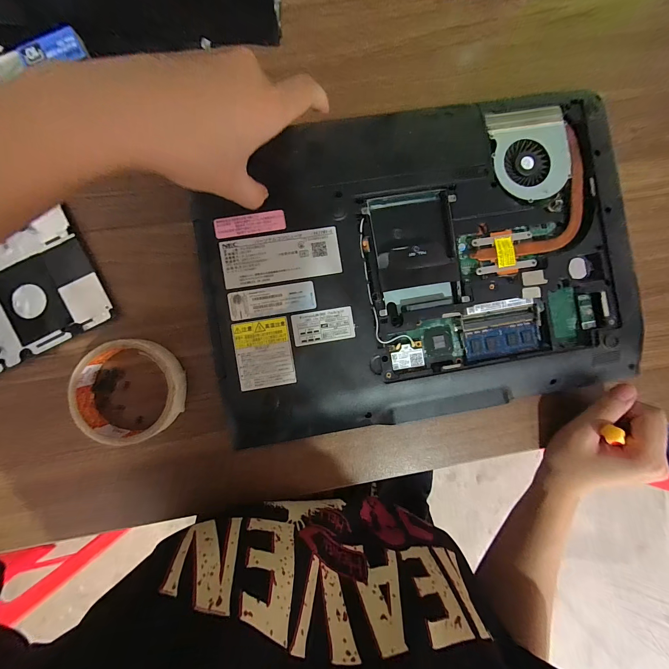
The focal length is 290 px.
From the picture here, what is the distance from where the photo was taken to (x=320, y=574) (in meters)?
0.21

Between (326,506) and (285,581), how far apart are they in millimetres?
73

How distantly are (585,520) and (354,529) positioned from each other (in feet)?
4.37

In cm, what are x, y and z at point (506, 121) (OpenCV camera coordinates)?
(15.3, -18.9, 26.0)

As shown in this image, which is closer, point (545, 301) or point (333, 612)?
point (333, 612)

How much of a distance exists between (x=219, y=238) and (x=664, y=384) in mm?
454

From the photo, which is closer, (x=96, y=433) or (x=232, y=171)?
(x=232, y=171)

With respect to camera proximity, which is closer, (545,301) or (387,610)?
(387,610)

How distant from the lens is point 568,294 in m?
0.27

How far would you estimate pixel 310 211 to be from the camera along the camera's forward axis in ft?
0.81

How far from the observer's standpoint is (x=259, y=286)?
24.3 centimetres

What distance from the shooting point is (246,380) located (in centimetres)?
24.0

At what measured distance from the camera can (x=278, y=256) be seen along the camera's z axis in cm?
24.3

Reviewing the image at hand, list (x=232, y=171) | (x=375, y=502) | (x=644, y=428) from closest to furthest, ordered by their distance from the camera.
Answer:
1. (x=232, y=171)
2. (x=644, y=428)
3. (x=375, y=502)

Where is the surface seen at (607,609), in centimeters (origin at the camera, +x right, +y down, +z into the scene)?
(105.4, 106.3, 113.5)

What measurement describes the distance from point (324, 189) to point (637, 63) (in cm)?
35.6

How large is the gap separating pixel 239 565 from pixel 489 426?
0.24 metres

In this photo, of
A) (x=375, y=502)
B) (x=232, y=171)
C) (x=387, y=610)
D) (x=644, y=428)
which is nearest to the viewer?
(x=232, y=171)

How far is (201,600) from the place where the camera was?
6.67 inches

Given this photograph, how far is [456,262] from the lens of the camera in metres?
0.26

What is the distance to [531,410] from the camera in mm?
291

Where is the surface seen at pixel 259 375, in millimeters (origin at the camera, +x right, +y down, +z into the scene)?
(-61, 34, 241)

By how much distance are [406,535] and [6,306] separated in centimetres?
41.8
